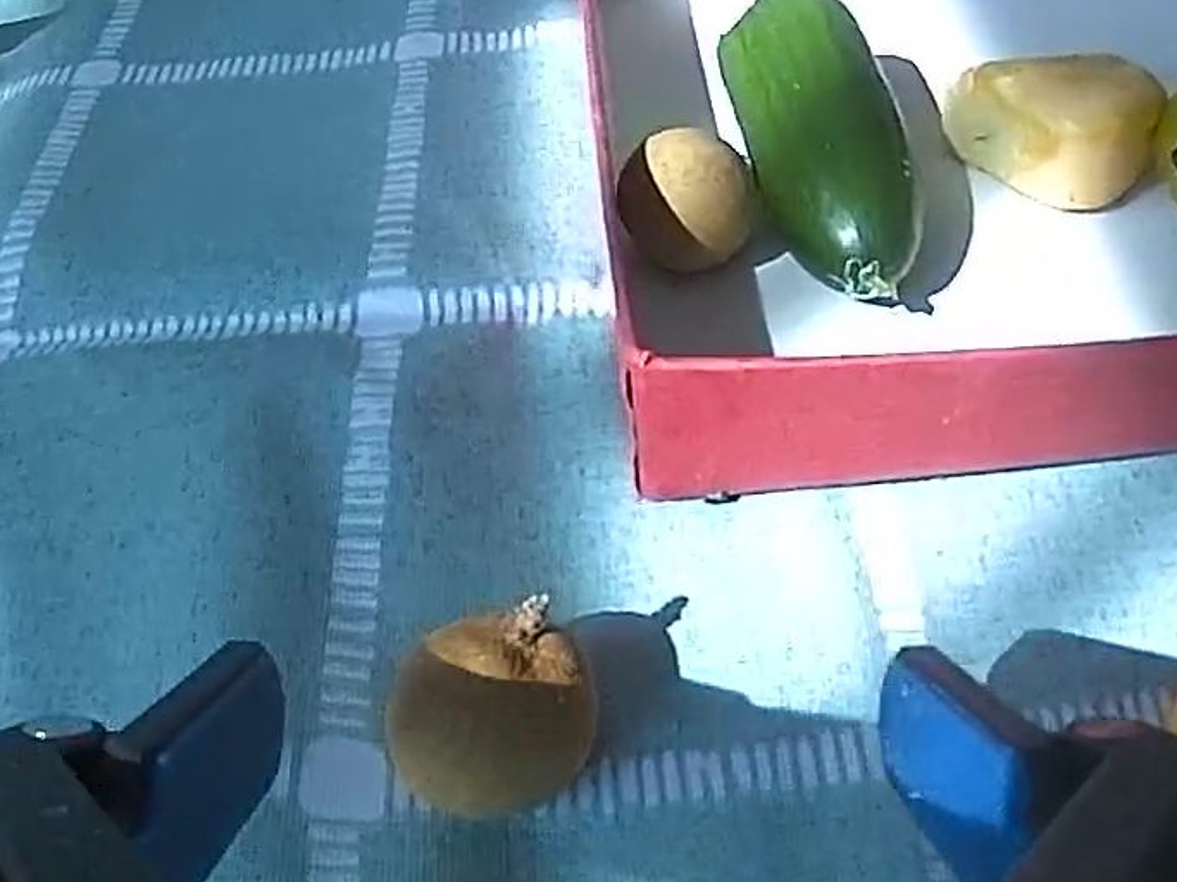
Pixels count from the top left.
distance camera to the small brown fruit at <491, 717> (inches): 6.6
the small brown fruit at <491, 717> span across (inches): 1.2
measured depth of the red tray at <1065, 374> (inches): 7.7
